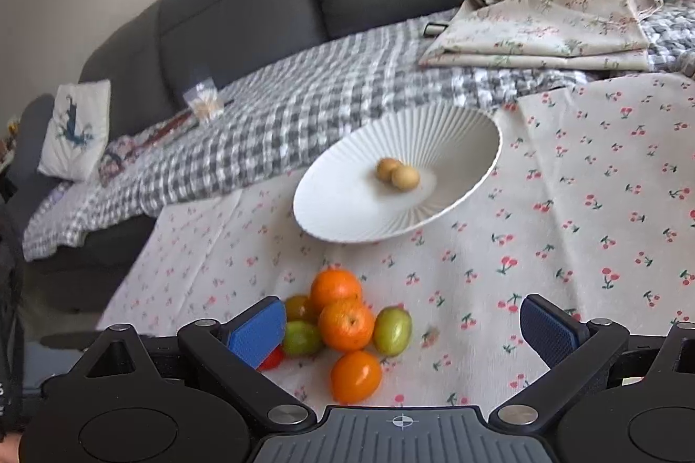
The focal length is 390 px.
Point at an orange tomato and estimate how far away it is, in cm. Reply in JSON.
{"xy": [357, 372], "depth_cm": 23.3}
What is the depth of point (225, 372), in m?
0.07
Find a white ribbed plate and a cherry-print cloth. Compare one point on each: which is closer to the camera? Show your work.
White ribbed plate: pixel (454, 144), depth ≈ 40.6 cm
Cherry-print cloth: pixel (629, 201), depth ≈ 28.1 cm
Compare the depths: 28.1 < 40.6
Answer: cherry-print cloth
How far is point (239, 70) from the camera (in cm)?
100.2
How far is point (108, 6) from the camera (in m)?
1.12
